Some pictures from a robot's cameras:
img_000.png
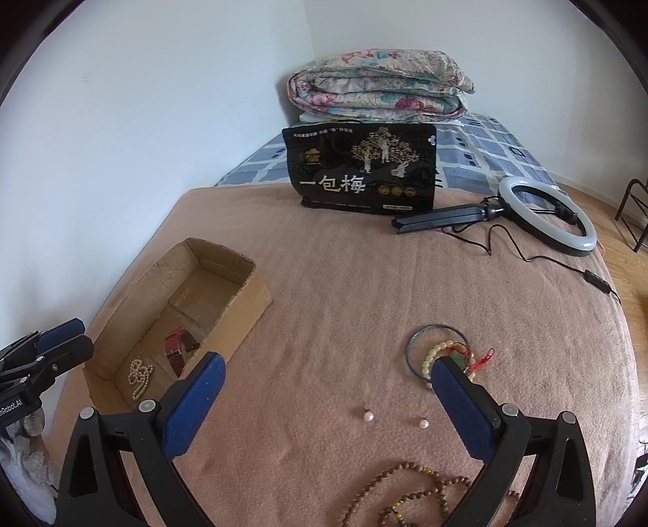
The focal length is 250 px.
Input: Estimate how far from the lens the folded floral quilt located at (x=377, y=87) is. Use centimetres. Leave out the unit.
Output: 73.8
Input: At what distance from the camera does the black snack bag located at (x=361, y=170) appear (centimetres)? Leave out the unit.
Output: 35.0
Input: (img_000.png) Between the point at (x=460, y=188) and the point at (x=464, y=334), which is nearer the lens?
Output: point at (x=464, y=334)
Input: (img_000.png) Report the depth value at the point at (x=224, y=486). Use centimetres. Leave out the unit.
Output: 17.0
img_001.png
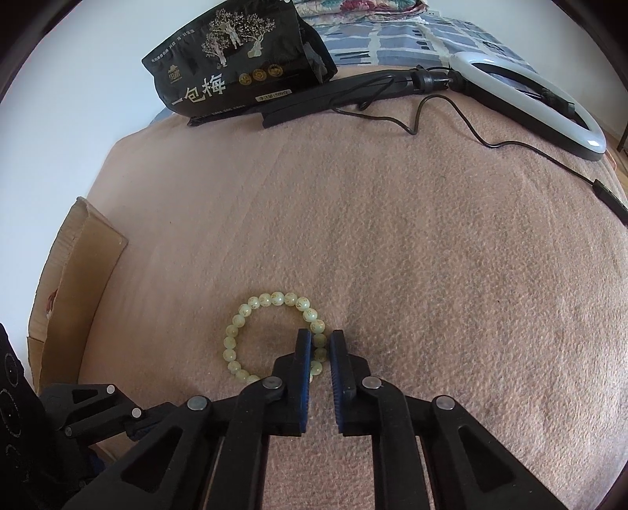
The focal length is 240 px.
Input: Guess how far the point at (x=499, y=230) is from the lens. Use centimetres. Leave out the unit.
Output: 11.9
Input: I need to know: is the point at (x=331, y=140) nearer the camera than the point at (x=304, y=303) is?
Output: No.
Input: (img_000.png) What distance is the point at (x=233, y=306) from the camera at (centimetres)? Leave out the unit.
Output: 24.1
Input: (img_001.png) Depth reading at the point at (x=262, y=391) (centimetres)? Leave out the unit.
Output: 7.3
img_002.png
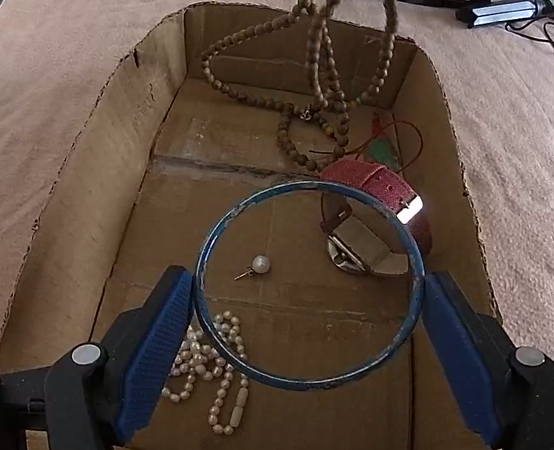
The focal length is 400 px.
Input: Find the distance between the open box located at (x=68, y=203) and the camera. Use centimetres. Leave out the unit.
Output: 15.8
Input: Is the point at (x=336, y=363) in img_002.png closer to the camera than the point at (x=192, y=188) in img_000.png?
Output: Yes.
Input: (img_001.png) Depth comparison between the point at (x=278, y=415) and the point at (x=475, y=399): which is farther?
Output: point at (x=475, y=399)
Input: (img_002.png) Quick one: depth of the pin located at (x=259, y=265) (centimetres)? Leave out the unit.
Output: 20.3
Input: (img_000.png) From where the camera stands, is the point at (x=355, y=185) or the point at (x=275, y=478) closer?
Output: point at (x=275, y=478)
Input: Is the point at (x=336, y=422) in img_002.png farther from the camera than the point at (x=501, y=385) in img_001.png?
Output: Yes.
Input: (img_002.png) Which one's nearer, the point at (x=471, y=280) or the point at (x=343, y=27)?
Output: point at (x=471, y=280)
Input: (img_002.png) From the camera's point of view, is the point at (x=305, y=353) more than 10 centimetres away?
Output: Yes.
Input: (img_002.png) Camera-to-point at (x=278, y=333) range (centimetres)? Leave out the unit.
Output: 18.7
